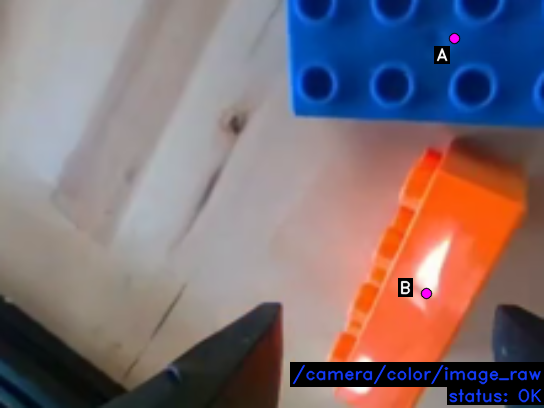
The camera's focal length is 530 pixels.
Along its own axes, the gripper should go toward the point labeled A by 1.0 cm to the right and 5.7 cm up.
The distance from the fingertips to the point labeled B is 1.4 cm.
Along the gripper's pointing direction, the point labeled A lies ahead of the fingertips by 1.1 cm.
